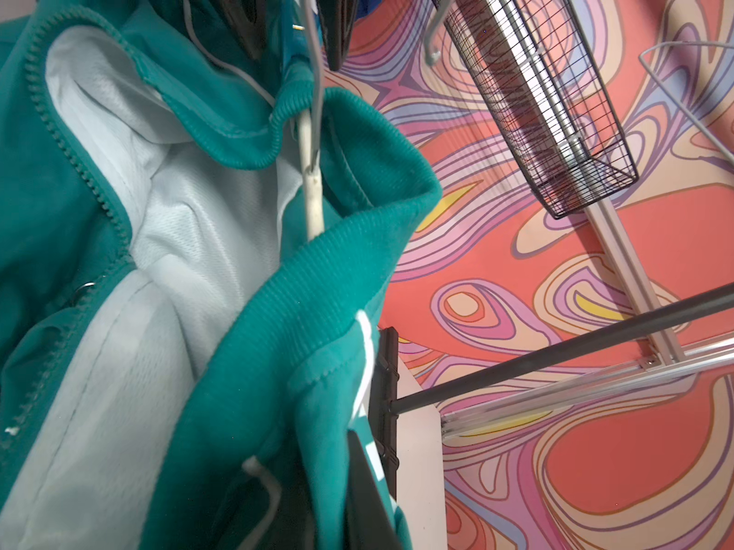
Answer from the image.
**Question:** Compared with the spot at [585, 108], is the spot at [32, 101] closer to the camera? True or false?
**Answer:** true

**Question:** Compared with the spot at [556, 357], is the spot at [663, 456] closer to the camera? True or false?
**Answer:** false

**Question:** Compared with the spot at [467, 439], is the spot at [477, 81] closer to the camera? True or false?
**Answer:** true

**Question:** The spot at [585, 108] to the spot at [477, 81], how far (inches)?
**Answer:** 6.9 in

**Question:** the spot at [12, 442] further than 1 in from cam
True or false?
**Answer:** true

